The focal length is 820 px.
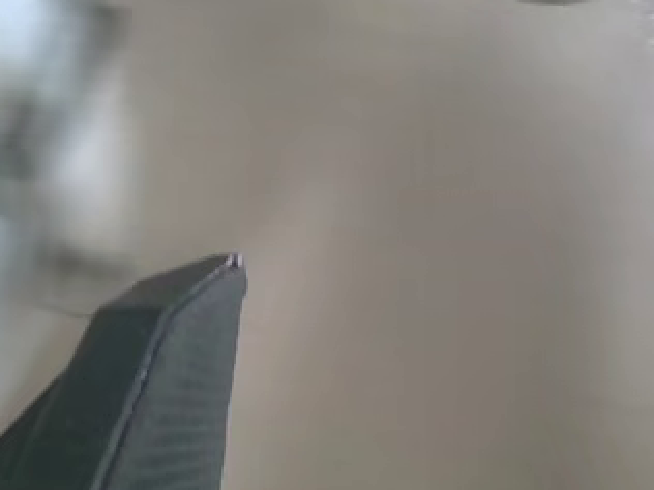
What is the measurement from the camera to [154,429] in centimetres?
7.0

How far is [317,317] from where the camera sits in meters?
0.168

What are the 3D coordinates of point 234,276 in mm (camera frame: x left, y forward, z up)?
(11, 103, -4)

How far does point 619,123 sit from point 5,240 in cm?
18.4

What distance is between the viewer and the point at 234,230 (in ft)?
0.567

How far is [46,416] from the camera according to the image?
6.8cm

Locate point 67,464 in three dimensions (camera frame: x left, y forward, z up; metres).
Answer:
(0.020, 0.064, -0.017)

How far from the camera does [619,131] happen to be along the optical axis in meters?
0.249

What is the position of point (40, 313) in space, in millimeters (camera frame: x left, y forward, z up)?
(50, 149, -12)

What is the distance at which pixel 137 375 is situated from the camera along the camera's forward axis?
70mm

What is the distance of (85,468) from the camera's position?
0.063 meters

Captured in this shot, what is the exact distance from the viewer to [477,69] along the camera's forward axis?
9.41 inches

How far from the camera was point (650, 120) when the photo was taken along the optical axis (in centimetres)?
25.9

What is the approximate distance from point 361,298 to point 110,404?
0.362ft
